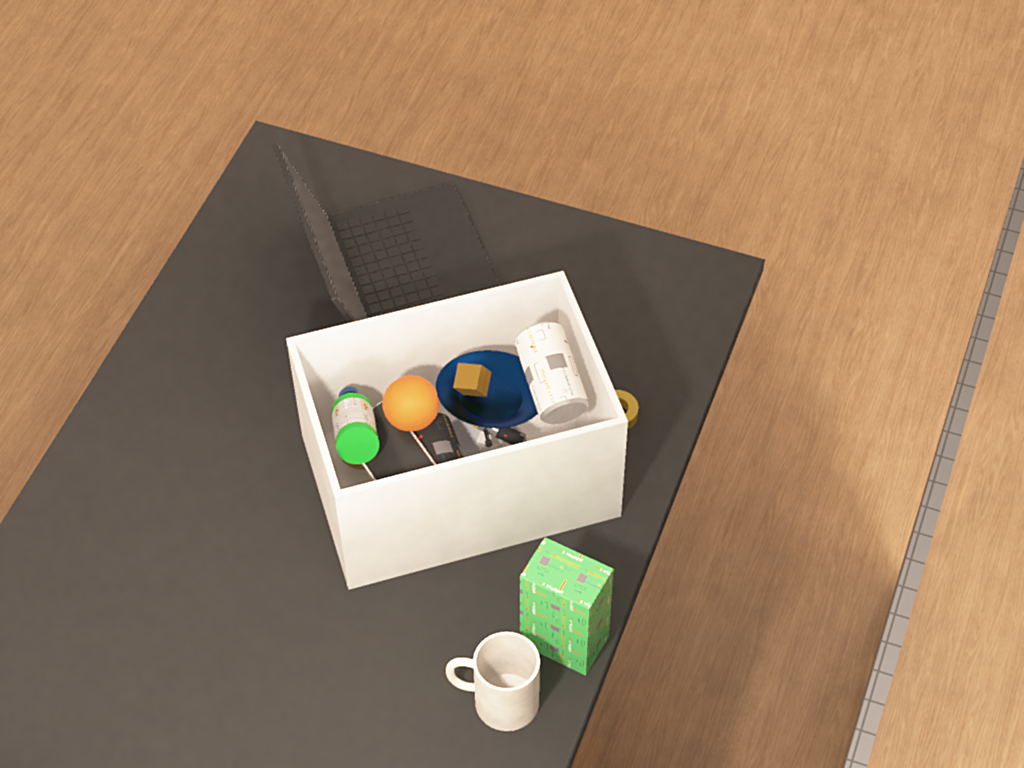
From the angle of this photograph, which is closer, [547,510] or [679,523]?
[547,510]

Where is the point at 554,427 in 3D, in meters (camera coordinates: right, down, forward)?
(0.059, 0.061, 2.666)

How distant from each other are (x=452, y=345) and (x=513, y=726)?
53.1cm

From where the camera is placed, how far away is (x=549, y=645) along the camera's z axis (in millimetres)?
2424

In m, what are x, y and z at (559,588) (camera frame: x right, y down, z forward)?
(0.058, 0.249, 2.318)

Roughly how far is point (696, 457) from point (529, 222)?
853 mm

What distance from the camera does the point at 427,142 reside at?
4.087m

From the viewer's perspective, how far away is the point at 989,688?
329.6 centimetres

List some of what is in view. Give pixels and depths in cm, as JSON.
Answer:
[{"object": "bottle", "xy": [354, 427], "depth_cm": 243.8}, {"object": "block", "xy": [472, 379], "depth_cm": 248.8}]

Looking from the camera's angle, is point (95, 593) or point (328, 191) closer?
point (95, 593)

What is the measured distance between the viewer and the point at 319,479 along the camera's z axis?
2539mm

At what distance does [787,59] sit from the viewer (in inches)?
166.63

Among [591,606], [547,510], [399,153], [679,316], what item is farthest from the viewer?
[399,153]

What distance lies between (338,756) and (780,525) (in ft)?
4.422

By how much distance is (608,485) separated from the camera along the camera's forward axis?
2509 millimetres

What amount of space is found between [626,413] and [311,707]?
60.7 cm

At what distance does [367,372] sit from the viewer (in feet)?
8.471

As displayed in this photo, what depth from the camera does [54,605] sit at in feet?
8.212
